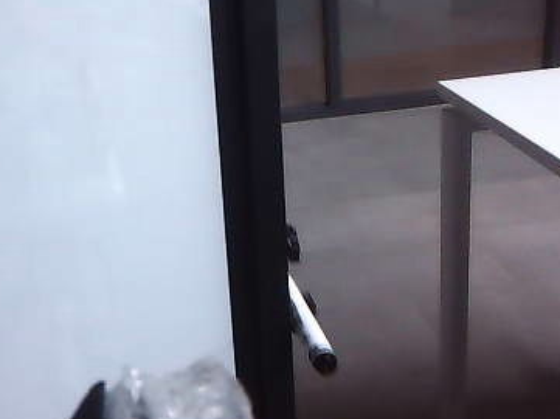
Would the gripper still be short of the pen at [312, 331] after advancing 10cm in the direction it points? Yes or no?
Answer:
Yes
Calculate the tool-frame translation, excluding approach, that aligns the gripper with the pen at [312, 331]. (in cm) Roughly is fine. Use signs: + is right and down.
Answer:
9, 27
